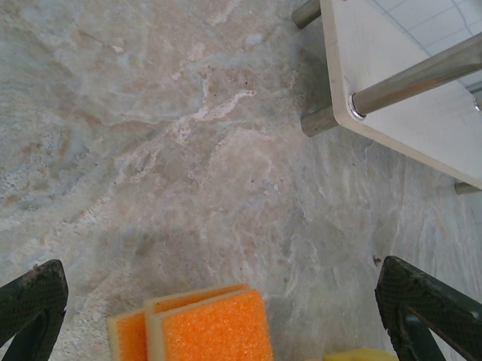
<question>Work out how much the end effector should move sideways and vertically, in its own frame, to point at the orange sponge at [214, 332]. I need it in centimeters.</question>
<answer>0.3 centimeters left; 9.0 centimeters down</answer>
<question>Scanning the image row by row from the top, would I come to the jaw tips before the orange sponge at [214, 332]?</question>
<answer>yes</answer>
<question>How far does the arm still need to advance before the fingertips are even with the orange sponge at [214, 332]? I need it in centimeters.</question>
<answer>4.5 centimeters</answer>
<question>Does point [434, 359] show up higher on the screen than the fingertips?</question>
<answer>no</answer>
